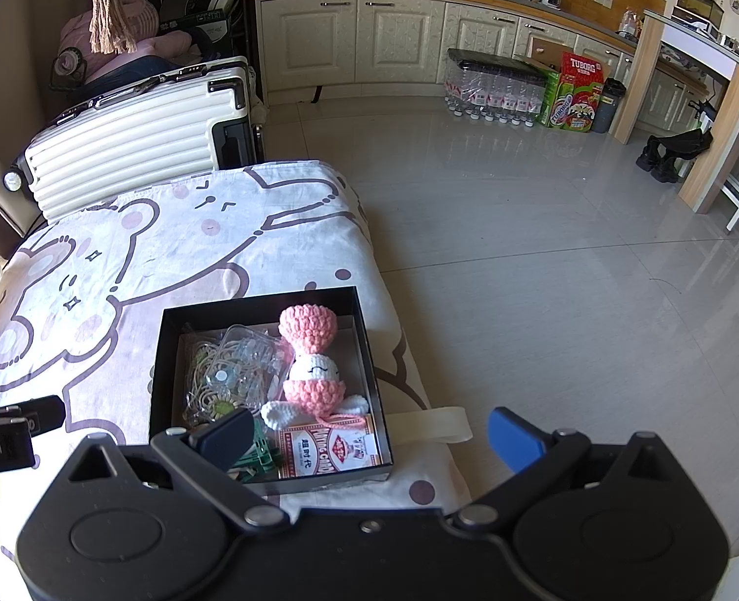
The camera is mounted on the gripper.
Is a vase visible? no
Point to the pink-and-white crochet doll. column 312, row 368
